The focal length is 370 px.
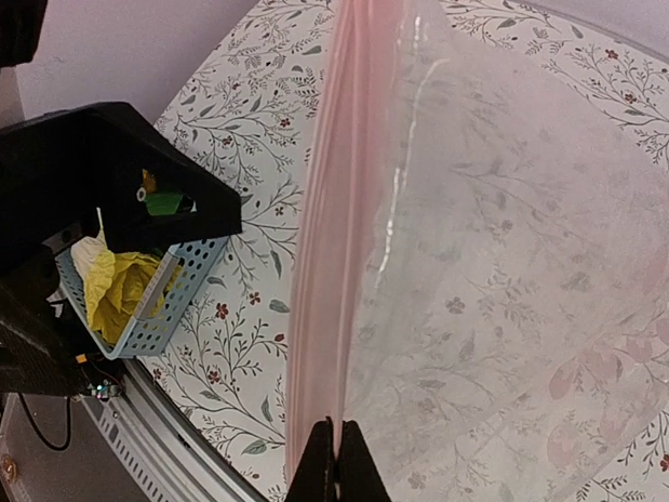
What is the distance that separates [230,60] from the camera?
549 mm

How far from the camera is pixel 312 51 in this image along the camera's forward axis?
0.488 m

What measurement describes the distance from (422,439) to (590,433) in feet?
0.523

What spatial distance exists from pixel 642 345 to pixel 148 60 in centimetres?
81.2

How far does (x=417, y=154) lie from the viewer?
378mm

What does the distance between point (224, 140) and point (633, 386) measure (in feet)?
1.873

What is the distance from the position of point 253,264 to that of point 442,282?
20.8 centimetres

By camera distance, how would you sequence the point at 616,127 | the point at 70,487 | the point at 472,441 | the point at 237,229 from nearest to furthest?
the point at 237,229
the point at 472,441
the point at 616,127
the point at 70,487

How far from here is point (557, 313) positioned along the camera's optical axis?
292mm

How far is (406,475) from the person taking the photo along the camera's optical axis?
29.3cm

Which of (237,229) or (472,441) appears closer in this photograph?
(237,229)

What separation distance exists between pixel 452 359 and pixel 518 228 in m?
0.140

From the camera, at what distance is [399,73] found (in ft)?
1.337

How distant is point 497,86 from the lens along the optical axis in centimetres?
37.6

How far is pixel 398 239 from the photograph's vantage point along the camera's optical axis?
1.194 feet

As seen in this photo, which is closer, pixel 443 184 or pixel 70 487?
pixel 443 184

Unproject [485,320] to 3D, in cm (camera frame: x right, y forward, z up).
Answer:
(13.8, 31.4, -6.4)

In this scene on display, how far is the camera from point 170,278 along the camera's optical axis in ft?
1.219

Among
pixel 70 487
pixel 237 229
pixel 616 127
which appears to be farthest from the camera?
pixel 70 487

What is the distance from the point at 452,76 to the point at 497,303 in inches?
10.55

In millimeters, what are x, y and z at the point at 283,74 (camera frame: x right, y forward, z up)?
(-74, 492, 258)

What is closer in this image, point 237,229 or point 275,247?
point 237,229

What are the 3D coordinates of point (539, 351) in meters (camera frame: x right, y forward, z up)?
(0.185, 0.289, -0.090)
